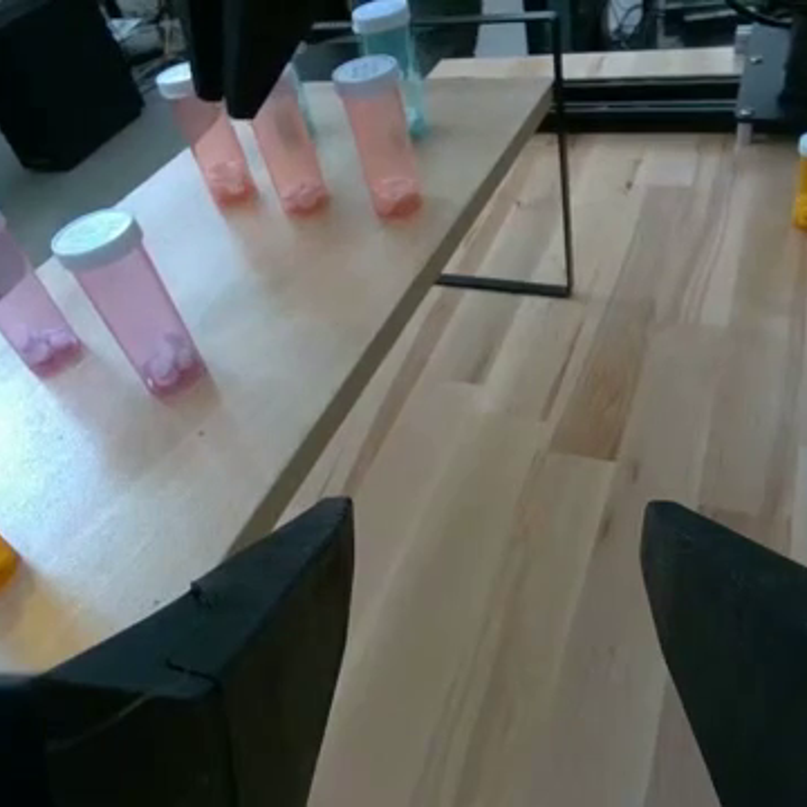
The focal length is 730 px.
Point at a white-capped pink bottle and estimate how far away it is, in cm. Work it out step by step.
Pixel: (368, 77)
Opposite edges: (361, 59), (410, 211)
Size in pixels = sqrt((410 - 361)**2 + (211 - 59)**2) = 160 px
True size ~ 6.8 cm
Depth = focal length * true size / size in pixels = 730 * 6.8 / 160 = 31.0 cm
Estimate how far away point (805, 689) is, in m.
0.068
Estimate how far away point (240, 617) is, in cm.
6.8
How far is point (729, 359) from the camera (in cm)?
42.5
